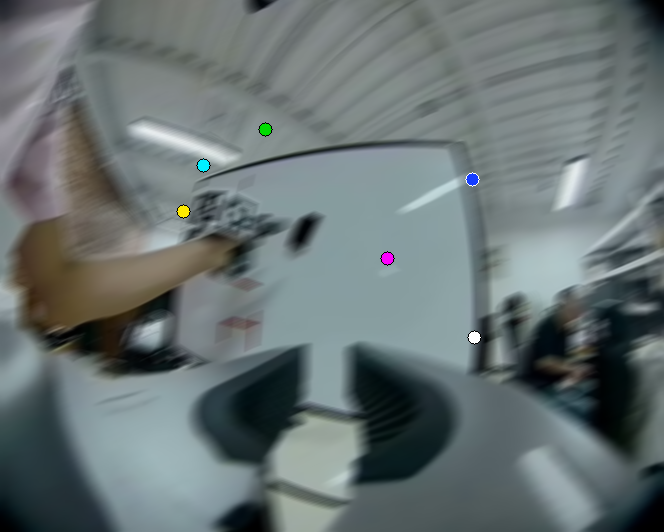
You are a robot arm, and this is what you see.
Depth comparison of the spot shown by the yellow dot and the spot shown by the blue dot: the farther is the spot shown by the yellow dot.
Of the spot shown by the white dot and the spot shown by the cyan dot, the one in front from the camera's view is the spot shown by the white dot.
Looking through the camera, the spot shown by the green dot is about 5.6 feet away.
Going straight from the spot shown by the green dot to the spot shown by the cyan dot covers 4.8 feet.
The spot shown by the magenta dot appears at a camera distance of 1.6 feet.
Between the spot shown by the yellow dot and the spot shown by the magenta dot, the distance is 16.7 feet.
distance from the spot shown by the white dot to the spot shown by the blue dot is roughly 9.7 feet
